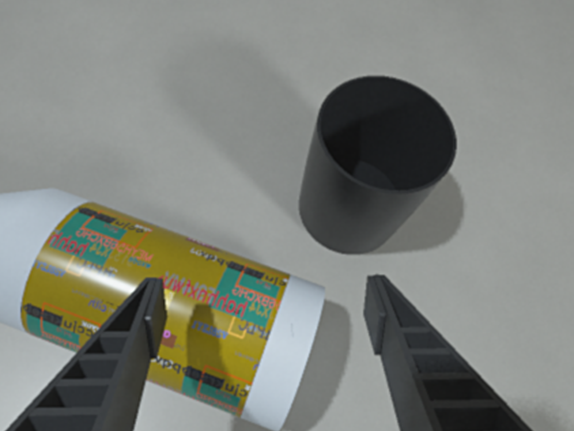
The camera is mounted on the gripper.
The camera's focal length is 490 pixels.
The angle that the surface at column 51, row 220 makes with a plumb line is 73°.
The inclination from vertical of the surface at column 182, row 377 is 31°.
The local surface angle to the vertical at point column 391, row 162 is 2°.
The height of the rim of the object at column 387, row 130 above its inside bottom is 65 mm.
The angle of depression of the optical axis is 65°.
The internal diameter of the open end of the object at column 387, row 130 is 55 mm.
